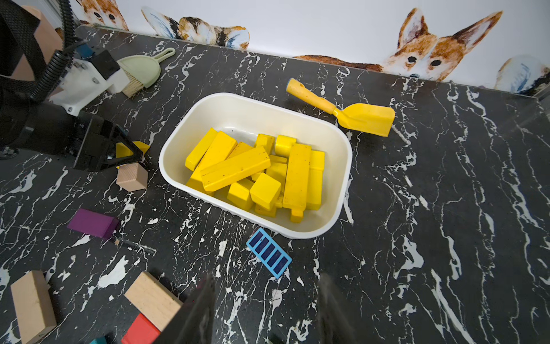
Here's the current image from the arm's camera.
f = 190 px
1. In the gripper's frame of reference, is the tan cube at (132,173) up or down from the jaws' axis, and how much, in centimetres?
4cm down
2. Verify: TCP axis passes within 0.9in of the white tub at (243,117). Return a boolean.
false
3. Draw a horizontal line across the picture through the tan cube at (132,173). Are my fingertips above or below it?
below
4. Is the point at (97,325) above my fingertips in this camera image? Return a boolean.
false
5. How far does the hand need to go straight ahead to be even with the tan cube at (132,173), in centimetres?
19cm
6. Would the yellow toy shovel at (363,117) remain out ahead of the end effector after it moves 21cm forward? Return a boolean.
true
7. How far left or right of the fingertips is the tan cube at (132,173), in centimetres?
20cm left
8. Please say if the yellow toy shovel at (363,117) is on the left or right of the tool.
right
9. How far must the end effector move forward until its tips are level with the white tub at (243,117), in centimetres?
27cm
